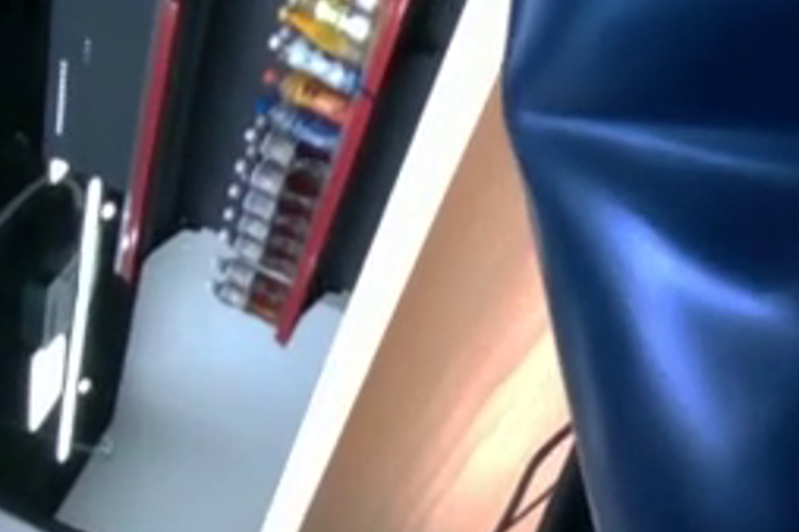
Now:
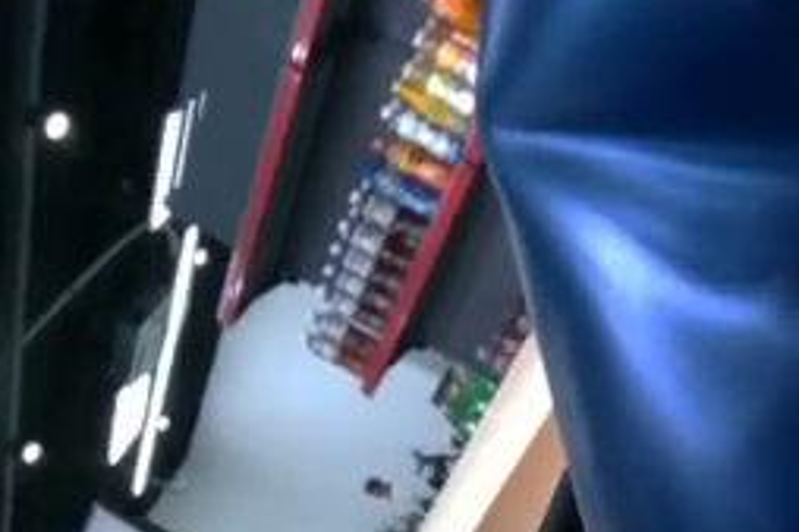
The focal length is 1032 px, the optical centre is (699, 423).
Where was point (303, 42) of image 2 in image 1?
out of view
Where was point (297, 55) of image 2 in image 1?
out of view
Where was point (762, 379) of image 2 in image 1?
on the gripper
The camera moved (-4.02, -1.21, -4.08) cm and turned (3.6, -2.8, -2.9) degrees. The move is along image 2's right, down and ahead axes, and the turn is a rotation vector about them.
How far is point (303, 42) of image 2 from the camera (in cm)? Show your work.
Match in image 1: out of view, so can't triangulate
Depth by eye ≈ 190.4 cm
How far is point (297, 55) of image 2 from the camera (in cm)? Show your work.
Match in image 1: out of view, so can't triangulate
Depth by eye ≈ 192.0 cm
